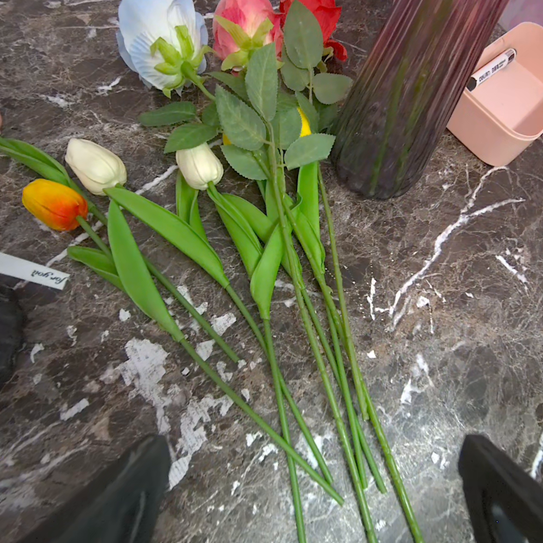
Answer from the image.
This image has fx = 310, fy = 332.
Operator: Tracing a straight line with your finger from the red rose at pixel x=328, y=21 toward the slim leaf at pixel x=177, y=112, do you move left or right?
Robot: left
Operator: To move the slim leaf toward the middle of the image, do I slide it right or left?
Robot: right
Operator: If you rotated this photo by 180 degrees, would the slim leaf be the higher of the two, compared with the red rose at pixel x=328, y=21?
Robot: yes
